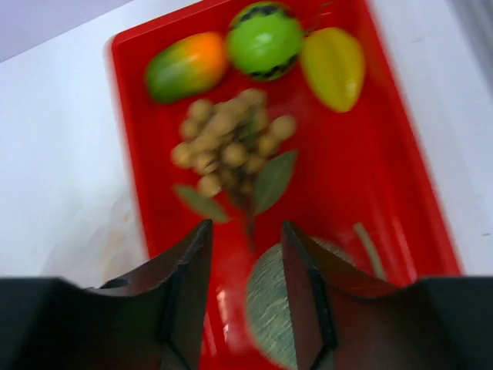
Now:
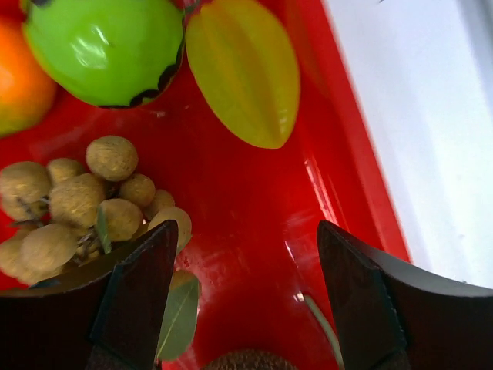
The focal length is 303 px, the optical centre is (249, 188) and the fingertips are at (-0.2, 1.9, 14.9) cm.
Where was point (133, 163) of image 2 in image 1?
[264, 103]
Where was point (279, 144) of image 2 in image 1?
[345, 109]
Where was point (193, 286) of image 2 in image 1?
[290, 158]
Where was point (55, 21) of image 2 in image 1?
[249, 27]
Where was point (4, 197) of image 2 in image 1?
[187, 117]
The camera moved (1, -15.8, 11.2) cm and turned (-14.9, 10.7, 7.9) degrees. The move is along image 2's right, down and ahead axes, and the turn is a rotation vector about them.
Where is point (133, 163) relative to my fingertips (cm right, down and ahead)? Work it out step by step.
Same point in image 1: (264, 103)
Lens distortion: small
Without the rotation = (264, 103) rotated by (14.9, -10.7, -7.9) degrees = (186, 10)
Parallax in y = 10 - 163 = -153 px
Pixels from centre = 10 - 188 = -178 px
Depth = (focal length * move down - pixels from centre * move ahead) / parallax = (303 * (-15.8) - (-178) * 11.2) / (-153) = (-4787.4 - (-1993.6)) / (-153) = -2793.8 / (-153) = 18.3 cm
Right of the camera = (x - centre x) * depth / focal length = (133 - 249) * 18.3 / 303 = -7.0 cm
Down from the camera = (y - centre y) * depth / focal length = (163 - 188) * 18.3 / 303 = -1.5 cm
Offset = (right, down, depth) - fingertips = (-7.0, -1.5, 18.3) - (-0.2, 1.9, 14.9) = (-6.8, -3.4, 3.4) cm
Between the fingers? no
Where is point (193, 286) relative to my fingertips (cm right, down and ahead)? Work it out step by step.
Same point in image 1: (290, 158)
Lens distortion: small
Without the rotation = (290, 158) rotated by (14.9, -10.7, -7.9) degrees = (223, 73)
Parallax in y = 73 - 286 = -213 px
Pixels from centre = 73 - 188 = -115 px
Depth = (focal length * move down - pixels from centre * move ahead) / parallax = (303 * (-15.8) - (-115) * 11.2) / (-213) = (-4787.4 - (-1288)) / (-213) = -3499.4 / (-213) = 16.4 cm
Right of the camera = (x - centre x) * depth / focal length = (193 - 249) * 16.4 / 303 = -3.0 cm
Down from the camera = (y - centre y) * depth / focal length = (286 - 188) * 16.4 / 303 = 5.3 cm
Offset = (right, down, depth) - fingertips = (-3.0, 5.3, 16.4) - (-0.2, 1.9, 14.9) = (-2.8, 3.4, 1.5) cm
Between the fingers? no
